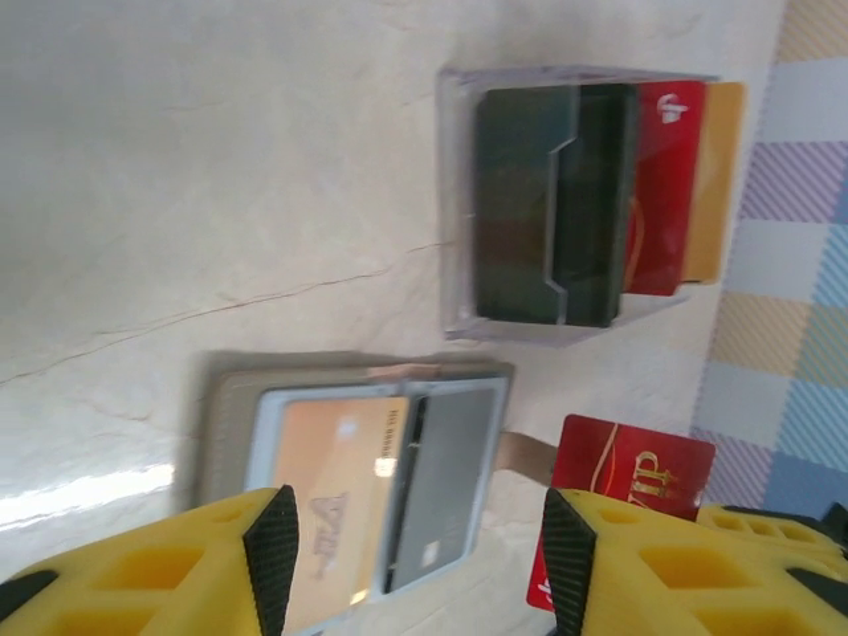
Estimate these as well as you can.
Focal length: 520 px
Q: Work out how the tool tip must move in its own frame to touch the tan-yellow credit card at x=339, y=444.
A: Left by 0.027 m, down by 0.044 m and forward by 0.074 m.
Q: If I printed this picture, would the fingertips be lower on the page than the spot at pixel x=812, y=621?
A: No.
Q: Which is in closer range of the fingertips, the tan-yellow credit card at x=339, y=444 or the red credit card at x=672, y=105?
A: The tan-yellow credit card.
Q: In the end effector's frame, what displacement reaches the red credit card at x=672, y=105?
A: Right by 0.101 m, up by 0.059 m and forward by 0.152 m.
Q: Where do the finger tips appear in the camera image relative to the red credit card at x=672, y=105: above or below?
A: Below.
